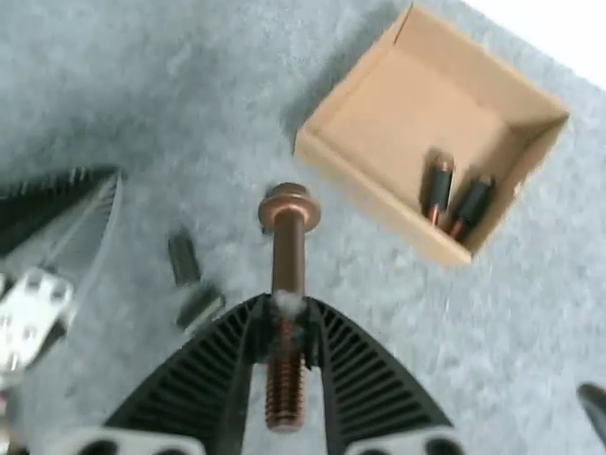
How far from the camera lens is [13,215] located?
17.3 centimetres

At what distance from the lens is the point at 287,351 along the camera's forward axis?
10.9cm

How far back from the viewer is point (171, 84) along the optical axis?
0.350 metres

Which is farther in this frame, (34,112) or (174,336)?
(34,112)

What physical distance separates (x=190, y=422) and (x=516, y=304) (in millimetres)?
316

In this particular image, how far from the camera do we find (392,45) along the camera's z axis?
37.3 cm

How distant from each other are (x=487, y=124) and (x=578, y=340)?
0.188 meters

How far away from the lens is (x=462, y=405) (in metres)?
0.315

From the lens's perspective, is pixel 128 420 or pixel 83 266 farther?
pixel 83 266

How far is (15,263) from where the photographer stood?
0.170 m

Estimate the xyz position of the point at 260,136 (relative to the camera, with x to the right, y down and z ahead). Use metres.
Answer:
(-0.044, -0.075, 0.348)

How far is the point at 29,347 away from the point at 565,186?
387 mm

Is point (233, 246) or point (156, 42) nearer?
point (233, 246)

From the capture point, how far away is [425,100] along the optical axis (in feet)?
1.202

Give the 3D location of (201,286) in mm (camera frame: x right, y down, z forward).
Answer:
(-84, 44, 317)

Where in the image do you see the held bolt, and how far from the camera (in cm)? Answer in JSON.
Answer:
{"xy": [287, 245], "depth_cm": 14.4}

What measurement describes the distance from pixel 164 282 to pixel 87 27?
0.223 meters

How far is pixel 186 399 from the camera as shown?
8.2 centimetres
